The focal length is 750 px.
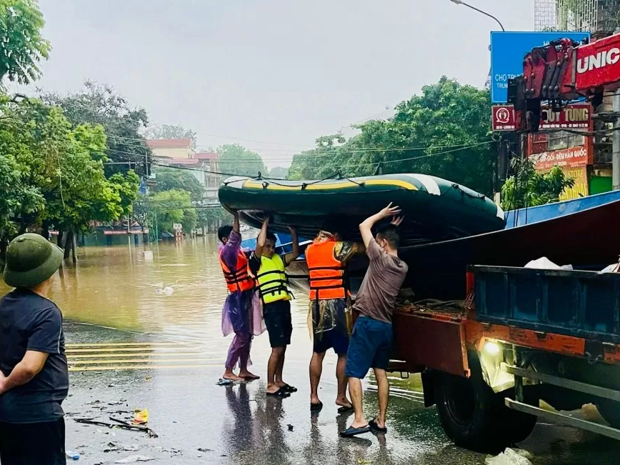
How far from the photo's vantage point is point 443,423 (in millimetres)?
5604

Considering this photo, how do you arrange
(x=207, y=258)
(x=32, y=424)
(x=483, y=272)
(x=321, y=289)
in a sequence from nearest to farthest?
1. (x=32, y=424)
2. (x=483, y=272)
3. (x=321, y=289)
4. (x=207, y=258)

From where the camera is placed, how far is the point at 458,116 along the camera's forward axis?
31204 millimetres

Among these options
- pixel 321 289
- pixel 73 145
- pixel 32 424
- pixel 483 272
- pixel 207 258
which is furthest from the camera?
pixel 207 258

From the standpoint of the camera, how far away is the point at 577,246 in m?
5.54

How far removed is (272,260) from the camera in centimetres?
723

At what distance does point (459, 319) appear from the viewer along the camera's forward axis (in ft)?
17.2

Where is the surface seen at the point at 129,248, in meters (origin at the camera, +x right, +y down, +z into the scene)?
(-14.06, 1.22, 59.23)

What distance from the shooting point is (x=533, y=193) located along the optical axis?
19576 mm

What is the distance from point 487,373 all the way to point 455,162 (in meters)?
26.4

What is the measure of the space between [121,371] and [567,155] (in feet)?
62.3

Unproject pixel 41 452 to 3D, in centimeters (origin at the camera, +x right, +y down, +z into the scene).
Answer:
(-114, 94, 327)

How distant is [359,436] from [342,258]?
1530mm

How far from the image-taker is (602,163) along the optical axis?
23044mm

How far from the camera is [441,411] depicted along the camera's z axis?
5.62 m

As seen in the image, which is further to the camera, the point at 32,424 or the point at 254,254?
the point at 254,254

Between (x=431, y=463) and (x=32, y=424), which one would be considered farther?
(x=431, y=463)

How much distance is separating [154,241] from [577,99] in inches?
2657

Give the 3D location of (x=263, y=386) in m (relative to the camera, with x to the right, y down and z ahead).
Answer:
(-0.47, 1.58, 7.77)

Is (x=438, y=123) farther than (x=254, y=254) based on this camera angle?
Yes

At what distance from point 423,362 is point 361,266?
221cm

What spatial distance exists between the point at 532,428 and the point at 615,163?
10.7 meters

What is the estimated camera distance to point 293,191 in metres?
6.73
